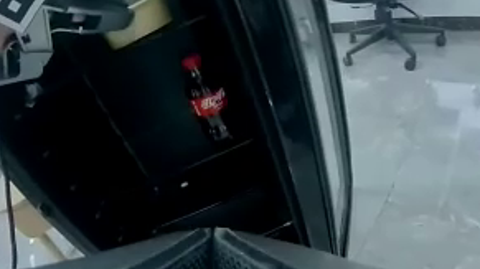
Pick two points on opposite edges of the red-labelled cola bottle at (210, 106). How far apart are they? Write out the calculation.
True size ≈ 15.1 cm
Edges: (191, 54), (223, 141)
Apparent size = √((223 − 191)² + (141 − 54)²) = 93 px
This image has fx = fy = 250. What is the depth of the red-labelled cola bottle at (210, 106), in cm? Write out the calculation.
Depth = focal length × true size / apparent size = 250 × 15.1 / 93 = 40.6 cm
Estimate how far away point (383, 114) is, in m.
0.951
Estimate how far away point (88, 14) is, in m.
0.249
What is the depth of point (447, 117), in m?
0.773
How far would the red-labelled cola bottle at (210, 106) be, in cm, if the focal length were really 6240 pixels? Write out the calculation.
Depth = focal length × true size / apparent size = 6240 × 15.1 / 93 = 1013.2 cm
